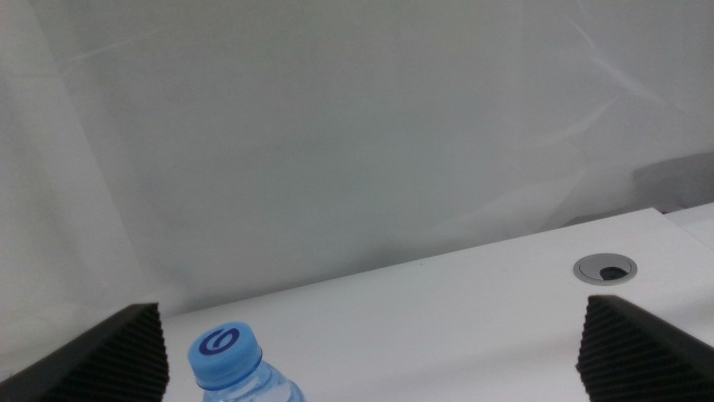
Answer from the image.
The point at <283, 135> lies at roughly 21 in from the camera.
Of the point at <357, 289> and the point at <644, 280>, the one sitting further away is the point at <357, 289>.
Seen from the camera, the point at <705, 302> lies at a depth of 16 in.
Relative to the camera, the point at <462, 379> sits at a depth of 16 in.
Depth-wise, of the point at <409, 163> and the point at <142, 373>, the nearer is the point at <142, 373>.
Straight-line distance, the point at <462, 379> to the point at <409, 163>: 10 in.
